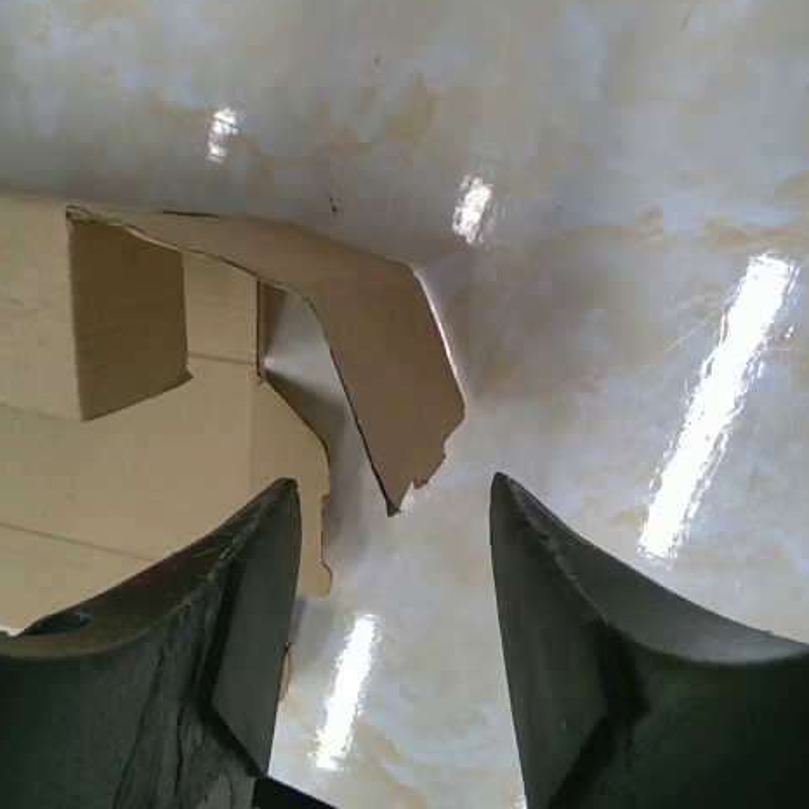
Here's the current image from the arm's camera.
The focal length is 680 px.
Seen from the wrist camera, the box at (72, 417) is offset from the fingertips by 8 cm to the left.
